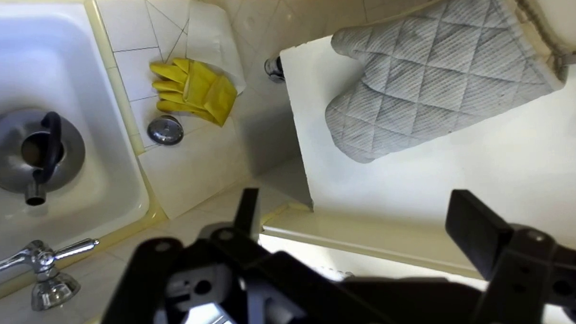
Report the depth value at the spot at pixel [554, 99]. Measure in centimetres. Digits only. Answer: 39.6
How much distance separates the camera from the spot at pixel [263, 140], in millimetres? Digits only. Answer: 1062
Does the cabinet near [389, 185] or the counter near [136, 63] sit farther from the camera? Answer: counter
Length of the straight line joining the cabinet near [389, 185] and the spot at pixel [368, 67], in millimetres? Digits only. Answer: 201
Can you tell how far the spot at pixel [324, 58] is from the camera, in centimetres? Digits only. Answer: 58.3
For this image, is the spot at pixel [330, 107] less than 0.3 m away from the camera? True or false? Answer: false
